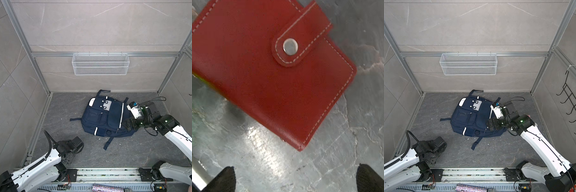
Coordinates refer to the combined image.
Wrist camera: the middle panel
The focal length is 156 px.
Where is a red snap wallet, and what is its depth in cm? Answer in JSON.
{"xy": [261, 60], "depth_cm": 10.8}
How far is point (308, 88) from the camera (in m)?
0.118
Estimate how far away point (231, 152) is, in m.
0.129
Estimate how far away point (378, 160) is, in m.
0.159
